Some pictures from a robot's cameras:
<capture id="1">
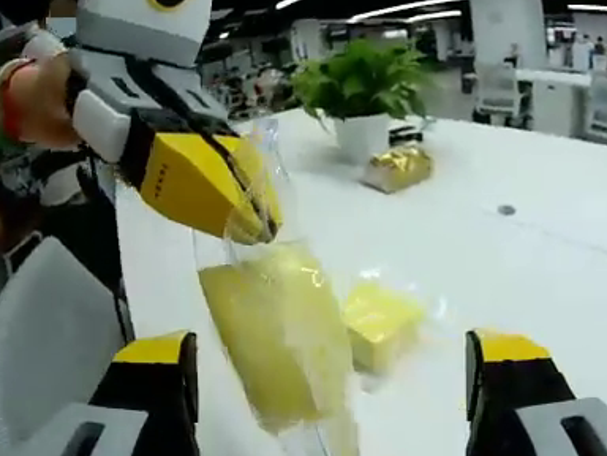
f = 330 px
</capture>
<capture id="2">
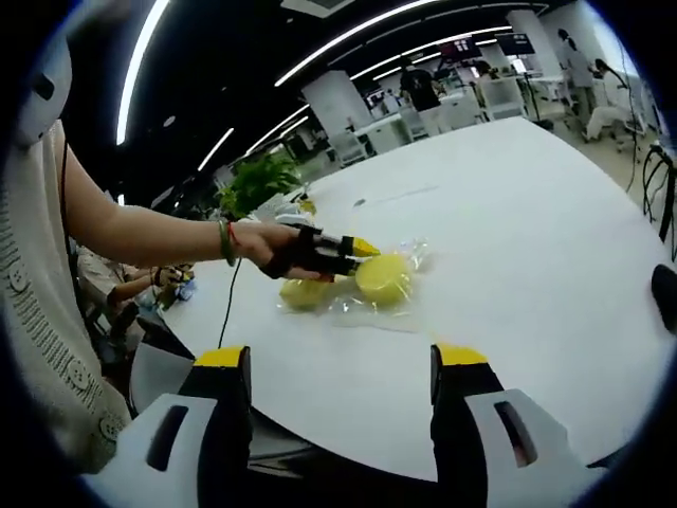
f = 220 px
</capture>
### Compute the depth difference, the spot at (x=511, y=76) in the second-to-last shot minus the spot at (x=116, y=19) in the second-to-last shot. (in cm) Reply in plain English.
The gap is 245.5 cm.

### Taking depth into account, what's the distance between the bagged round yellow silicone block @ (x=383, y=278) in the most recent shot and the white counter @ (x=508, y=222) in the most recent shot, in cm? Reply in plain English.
Approximately 23.5 cm.

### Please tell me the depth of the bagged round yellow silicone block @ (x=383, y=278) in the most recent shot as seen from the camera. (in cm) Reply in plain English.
The depth is 30.6 cm.

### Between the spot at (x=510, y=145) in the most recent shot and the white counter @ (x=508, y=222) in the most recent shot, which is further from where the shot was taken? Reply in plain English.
Looks like the spot at (x=510, y=145) in the most recent shot.

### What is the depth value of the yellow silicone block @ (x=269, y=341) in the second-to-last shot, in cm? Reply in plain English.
Looks like 10.4 cm.

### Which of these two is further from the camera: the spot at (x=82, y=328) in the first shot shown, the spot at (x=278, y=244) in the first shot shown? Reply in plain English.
Looks like the spot at (x=82, y=328) in the first shot shown.

